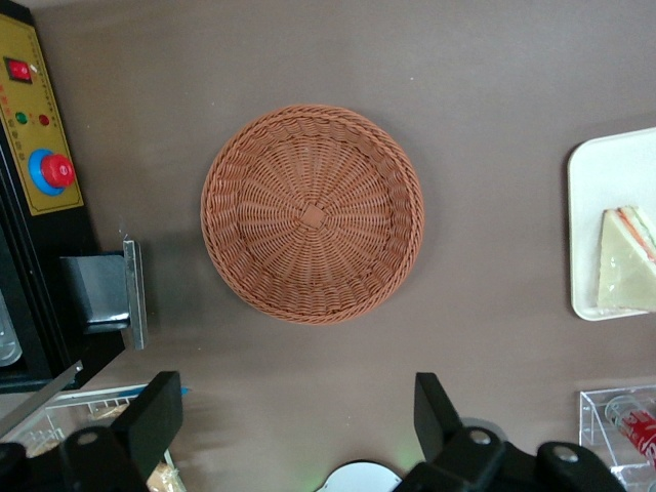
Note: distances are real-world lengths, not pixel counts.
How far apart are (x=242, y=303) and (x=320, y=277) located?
0.443 feet

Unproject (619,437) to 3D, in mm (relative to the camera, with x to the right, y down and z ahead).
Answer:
(476, 306, 652)

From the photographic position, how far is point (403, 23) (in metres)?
0.50

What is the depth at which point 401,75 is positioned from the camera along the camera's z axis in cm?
51.6

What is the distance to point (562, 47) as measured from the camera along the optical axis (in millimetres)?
498

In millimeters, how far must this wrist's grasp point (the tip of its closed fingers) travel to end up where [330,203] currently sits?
403

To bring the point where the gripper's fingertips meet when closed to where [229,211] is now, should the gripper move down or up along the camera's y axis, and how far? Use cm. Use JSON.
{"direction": "up", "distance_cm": 10.7}

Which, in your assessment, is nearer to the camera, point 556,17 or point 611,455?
point 556,17

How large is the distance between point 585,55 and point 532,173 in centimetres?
15.4

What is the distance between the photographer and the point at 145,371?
663 mm

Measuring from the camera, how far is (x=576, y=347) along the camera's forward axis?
2.012 feet

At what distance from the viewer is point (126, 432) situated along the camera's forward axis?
11.2 cm

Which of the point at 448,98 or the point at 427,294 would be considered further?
the point at 427,294

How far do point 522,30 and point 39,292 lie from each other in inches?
26.31

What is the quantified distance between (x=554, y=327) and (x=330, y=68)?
0.50m

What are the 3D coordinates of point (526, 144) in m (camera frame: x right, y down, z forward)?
(0.263, -0.145, 0.532)

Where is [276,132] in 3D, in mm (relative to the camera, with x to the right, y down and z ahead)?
(-70, -151, 506)

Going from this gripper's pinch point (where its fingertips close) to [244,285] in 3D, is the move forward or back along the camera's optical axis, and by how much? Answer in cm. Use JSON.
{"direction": "forward", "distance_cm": 39.3}

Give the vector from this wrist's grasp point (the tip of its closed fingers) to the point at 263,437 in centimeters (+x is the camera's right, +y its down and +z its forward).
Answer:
(-10.4, 27.2, 52.7)

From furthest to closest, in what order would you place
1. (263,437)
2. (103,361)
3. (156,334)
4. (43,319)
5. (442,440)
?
(263,437) > (156,334) > (103,361) > (43,319) > (442,440)

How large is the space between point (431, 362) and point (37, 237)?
56.8 cm

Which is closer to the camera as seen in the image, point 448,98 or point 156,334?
point 448,98

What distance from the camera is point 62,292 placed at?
0.50 m

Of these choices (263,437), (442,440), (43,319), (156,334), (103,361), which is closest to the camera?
(442,440)

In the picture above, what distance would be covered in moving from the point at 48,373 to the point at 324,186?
0.41 m

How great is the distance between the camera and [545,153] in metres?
0.53

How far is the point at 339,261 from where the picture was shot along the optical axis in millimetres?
574
